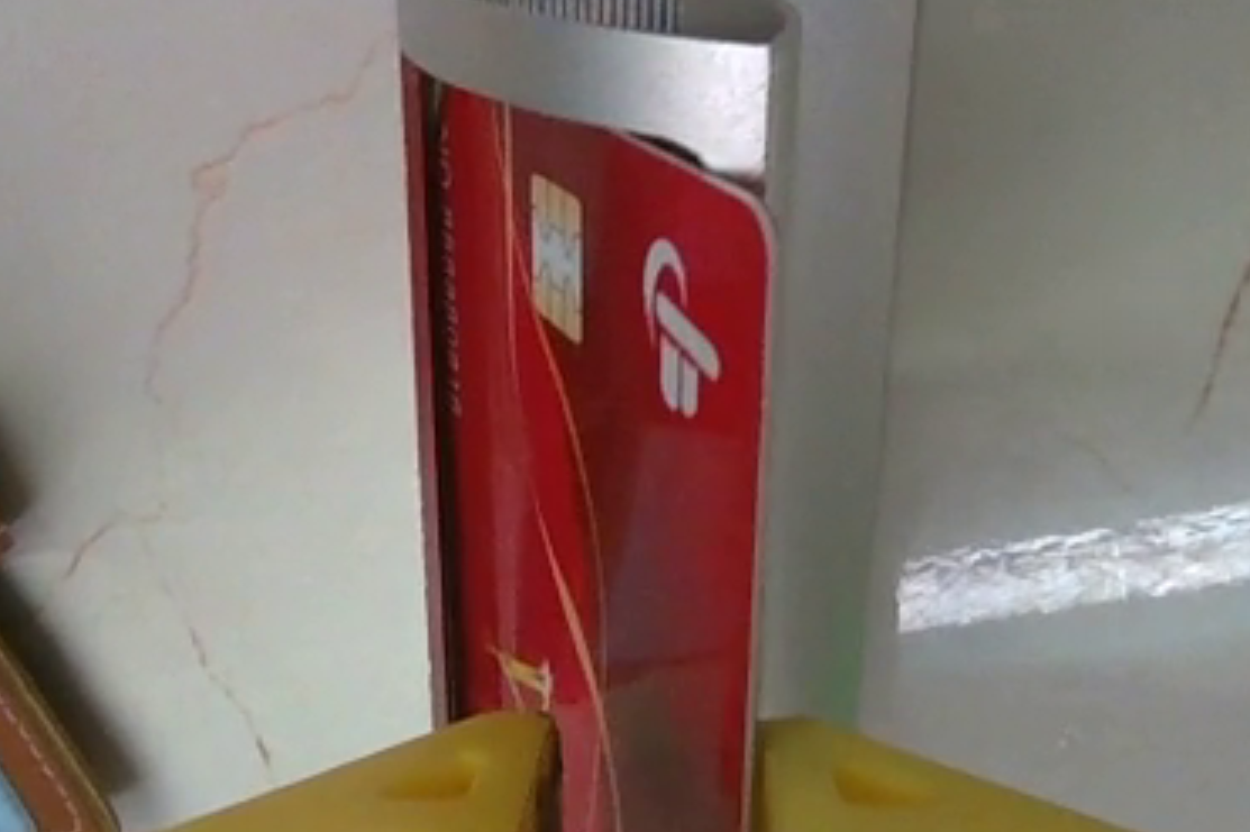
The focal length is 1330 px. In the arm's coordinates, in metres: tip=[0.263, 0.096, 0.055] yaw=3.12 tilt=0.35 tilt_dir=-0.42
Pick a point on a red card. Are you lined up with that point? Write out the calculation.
Red card: at (594, 473)
Where the gripper would land: (656, 776)
Error right in the image ~ -0.006 m
Error up in the image ~ 0.020 m
Image right, in the arm's axes = (cos(yaw), sin(yaw)) = (cos(3.12), sin(3.12)) = (-1.000, 0.022)
Image up, in the arm's axes = (-sin(yaw), cos(yaw)) = (-0.022, -1.000)
Move = error right * image right + error up * image up = -0.006 * (-1.000, 0.022) + 0.020 * (-0.022, -1.000) = (0.006, -0.020) m
Goal = tip + move = (0.263, 0.096) + (0.006, -0.020) = (0.269, 0.076) m
Length of the move = sqrt(0.006**2 + (-0.020)**2) = 0.021 m
Lined up (within 0.02 m)? 0.021 >= 0.02, so no
